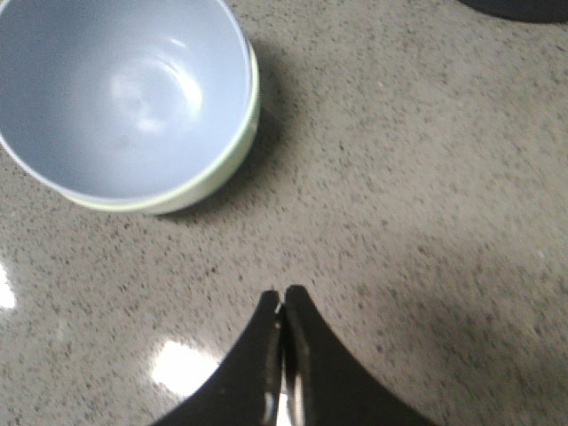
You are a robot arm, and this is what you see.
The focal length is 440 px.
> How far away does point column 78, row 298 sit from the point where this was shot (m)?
~0.273 metres.
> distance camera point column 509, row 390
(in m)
~0.209 metres.
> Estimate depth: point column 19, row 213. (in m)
~0.305 metres.
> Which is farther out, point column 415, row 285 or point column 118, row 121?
Point column 118, row 121.
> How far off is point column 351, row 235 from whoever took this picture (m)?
~0.250 metres.
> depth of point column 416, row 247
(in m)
~0.240 metres.
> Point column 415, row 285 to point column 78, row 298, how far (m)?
~0.201 metres.
